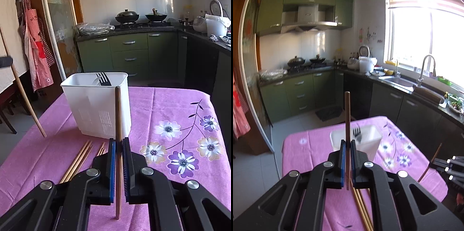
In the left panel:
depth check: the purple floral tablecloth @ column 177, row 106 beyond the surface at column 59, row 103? nope
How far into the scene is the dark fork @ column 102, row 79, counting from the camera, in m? 0.327 meters
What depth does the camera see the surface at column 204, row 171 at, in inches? 10.0 inches
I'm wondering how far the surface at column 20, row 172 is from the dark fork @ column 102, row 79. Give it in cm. 32.6 centimeters
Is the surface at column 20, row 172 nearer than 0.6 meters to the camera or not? yep
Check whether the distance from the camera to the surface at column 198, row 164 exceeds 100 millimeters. yep
